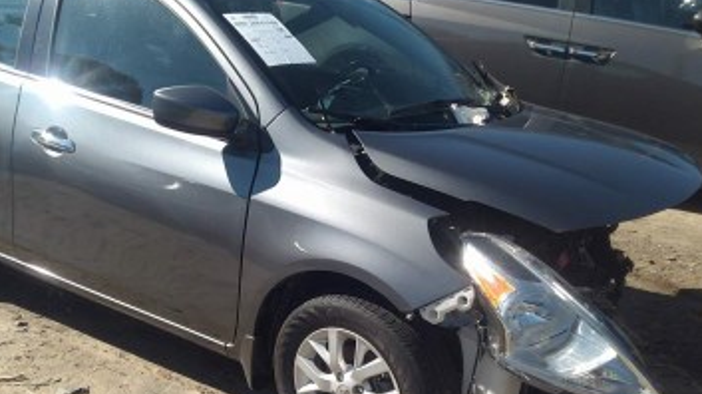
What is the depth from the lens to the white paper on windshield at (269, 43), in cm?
386.1
